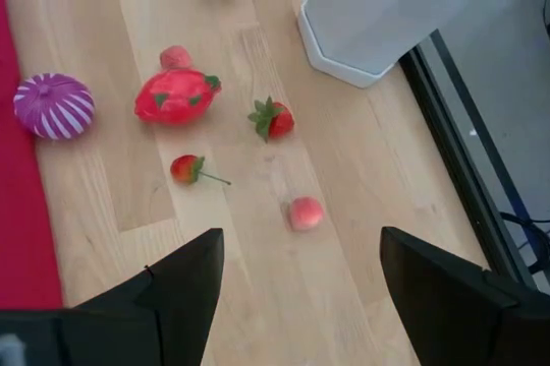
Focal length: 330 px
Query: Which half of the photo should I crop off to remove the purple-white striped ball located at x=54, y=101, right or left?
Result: left
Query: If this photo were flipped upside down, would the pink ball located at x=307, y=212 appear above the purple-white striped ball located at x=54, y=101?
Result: yes
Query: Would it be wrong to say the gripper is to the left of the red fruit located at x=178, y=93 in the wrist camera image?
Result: yes
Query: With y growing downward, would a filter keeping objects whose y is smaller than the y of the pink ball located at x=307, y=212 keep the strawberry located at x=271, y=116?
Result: yes
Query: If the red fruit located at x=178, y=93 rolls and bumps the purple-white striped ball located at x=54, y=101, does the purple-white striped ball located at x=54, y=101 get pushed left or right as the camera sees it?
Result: left
